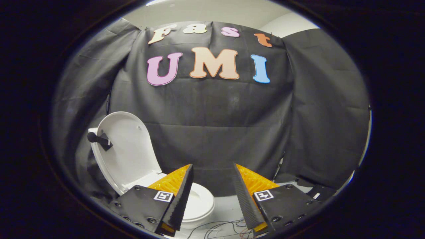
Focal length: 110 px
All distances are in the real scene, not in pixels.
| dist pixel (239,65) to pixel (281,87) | 42.1 cm |
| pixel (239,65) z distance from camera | 68.0 cm |
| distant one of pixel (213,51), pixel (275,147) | pixel (275,147) |
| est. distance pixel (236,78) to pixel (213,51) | 30.4 cm |
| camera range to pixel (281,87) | 75.7 cm |
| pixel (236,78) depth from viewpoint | 68.6 cm |
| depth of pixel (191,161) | 73.3 cm |
